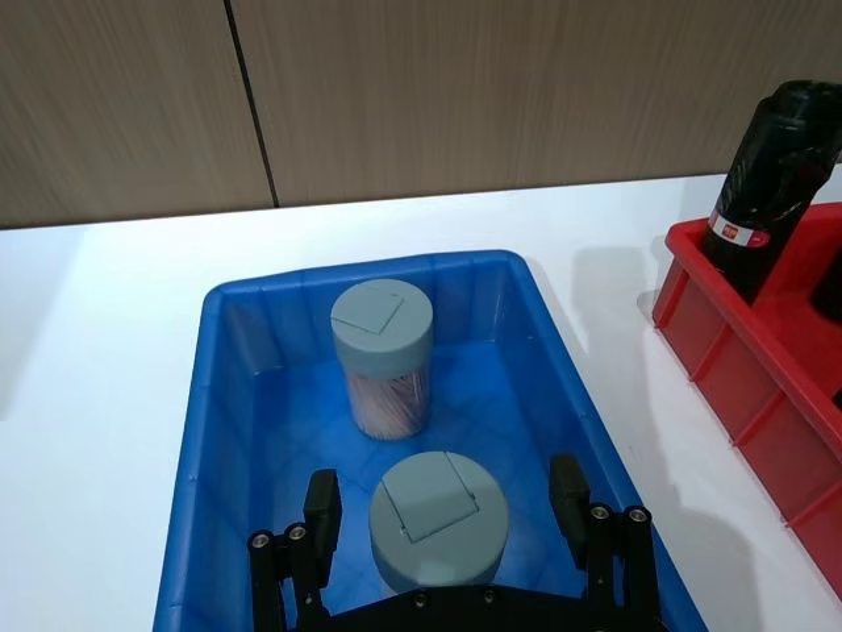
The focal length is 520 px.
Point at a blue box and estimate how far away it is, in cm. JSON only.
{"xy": [270, 421], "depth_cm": 30.2}
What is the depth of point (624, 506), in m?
0.196
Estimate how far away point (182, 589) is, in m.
0.175
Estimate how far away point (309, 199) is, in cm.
46.8
